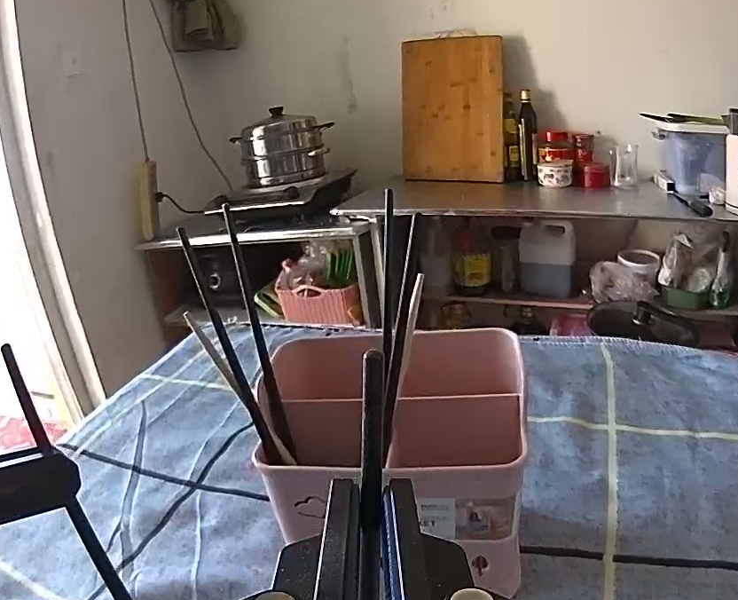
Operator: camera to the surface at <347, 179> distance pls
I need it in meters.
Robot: I'd say 1.59 meters.
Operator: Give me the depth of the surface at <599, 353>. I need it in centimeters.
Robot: That's 53 centimeters.
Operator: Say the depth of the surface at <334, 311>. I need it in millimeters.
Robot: It's 1384 millimeters away.
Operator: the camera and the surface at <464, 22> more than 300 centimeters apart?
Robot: No
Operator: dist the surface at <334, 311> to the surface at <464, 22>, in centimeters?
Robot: It comes to 92 centimeters.
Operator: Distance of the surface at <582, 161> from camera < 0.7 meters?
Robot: No
